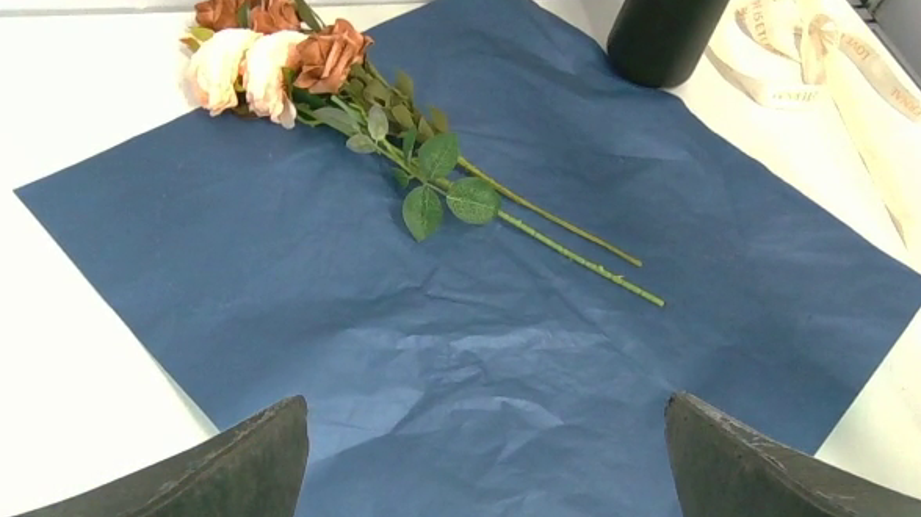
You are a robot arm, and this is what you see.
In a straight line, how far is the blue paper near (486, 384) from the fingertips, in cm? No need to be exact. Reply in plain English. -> The distance separating the blue paper near (486, 384) from the fingertips is 30 centimeters.
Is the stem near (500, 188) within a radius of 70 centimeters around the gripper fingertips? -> yes
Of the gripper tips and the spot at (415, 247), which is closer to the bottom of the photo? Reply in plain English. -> The gripper tips are closer to the bottom edge than the spot at (415, 247).
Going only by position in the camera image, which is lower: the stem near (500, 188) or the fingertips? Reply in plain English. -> The fingertips are lower in the camera image.
